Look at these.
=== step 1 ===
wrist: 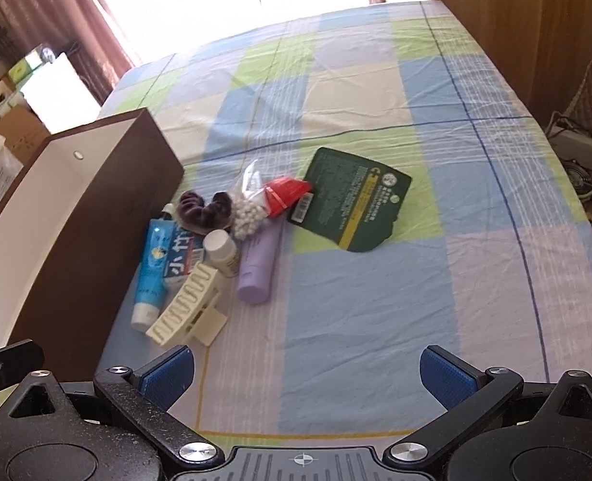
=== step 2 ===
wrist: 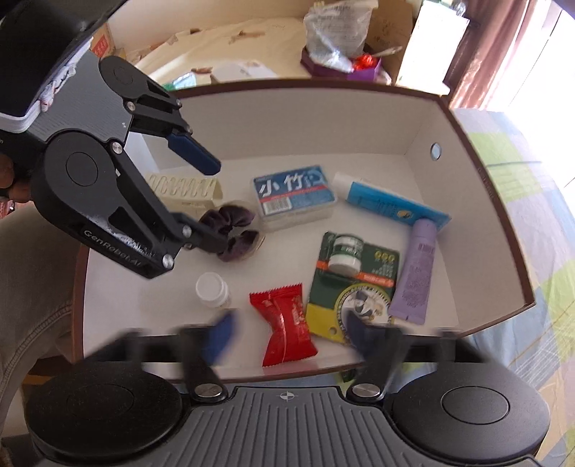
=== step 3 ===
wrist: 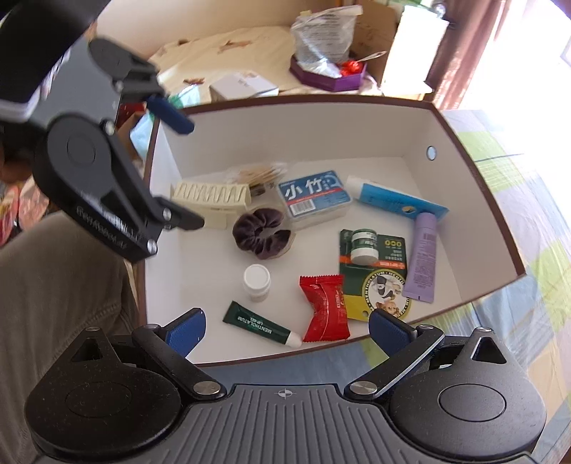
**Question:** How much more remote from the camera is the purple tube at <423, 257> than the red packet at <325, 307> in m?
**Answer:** Just about 0.042 metres.

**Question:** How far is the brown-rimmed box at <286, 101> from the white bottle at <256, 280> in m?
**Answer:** approx 0.191 metres

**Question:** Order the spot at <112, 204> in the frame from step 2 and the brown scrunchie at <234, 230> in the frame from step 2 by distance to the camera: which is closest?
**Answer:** The nearer one is the spot at <112, 204> in the frame from step 2.

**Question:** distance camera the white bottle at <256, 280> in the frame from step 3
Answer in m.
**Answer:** About 0.239 metres.

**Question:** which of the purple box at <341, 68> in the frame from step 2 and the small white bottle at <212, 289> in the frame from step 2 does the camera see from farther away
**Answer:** My answer is the purple box.

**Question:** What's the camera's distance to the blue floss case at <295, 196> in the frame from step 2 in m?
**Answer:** Somewhere near 0.265 metres.

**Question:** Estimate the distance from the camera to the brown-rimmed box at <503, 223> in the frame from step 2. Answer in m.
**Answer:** It's 0.180 metres away.

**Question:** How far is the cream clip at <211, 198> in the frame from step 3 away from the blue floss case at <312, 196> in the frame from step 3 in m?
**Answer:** Looks like 0.114 metres.

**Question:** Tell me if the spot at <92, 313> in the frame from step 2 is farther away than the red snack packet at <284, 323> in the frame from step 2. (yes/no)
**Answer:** No.

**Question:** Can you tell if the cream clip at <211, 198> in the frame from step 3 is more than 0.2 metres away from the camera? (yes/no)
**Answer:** Yes.

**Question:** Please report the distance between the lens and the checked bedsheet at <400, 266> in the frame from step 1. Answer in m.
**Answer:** 0.319 metres, roughly.

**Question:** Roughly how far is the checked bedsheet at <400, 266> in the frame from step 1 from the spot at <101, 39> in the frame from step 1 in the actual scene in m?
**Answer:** Best guess: 1.795 metres.

